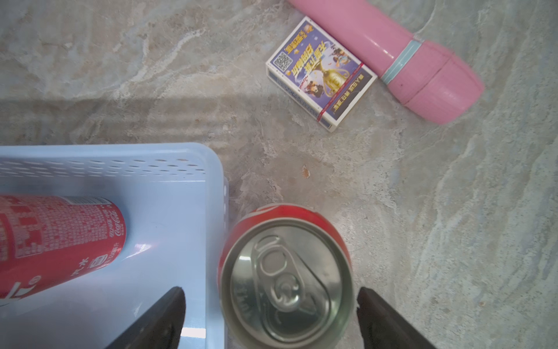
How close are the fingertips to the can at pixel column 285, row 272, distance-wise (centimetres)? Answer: 2.3
